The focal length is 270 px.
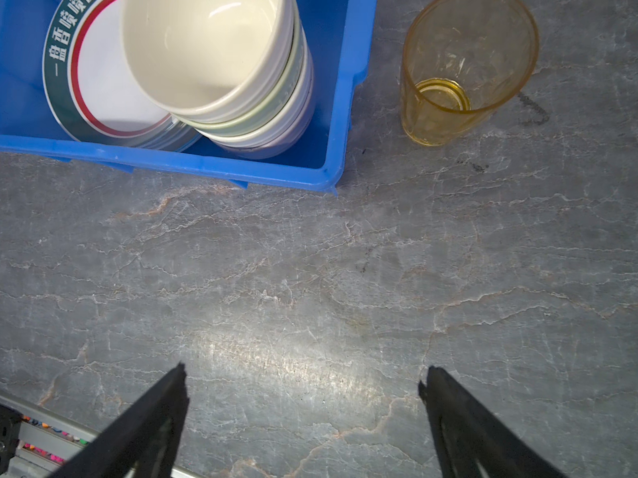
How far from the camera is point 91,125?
0.278m

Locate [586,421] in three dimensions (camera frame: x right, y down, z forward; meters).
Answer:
(0.228, 0.146, 0.245)

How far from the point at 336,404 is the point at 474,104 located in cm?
30.8

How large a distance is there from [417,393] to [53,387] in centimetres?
44.0

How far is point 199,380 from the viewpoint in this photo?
30.1 centimetres

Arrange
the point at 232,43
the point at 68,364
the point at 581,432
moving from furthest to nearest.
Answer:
the point at 68,364, the point at 581,432, the point at 232,43

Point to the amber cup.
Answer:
(465,70)

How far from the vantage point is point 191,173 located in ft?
0.676

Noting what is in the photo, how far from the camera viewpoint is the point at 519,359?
254 mm

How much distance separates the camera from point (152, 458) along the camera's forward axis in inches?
3.05

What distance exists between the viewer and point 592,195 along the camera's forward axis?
24.9 cm

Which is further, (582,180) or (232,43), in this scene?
(582,180)

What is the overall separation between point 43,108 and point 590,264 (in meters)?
0.572

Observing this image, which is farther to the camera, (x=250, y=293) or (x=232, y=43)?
(x=250, y=293)

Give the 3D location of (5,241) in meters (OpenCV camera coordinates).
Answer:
(-0.438, 0.003, 0.354)

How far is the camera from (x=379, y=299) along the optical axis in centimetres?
27.4

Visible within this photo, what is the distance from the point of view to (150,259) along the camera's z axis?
0.316 meters

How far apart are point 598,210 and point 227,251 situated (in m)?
0.356
